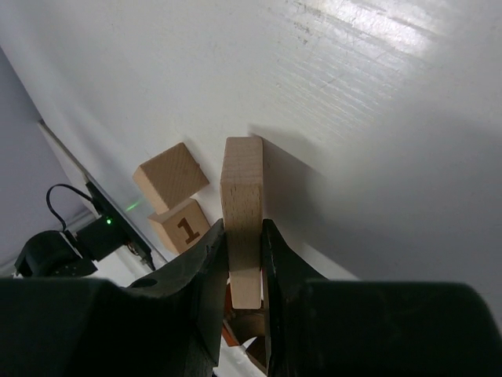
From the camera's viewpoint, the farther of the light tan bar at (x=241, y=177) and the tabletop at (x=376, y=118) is the light tan bar.
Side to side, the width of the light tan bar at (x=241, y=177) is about 1.5 cm.
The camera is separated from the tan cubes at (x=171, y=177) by 17.4 cm.
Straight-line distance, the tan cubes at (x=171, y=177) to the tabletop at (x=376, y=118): 12.3 cm.
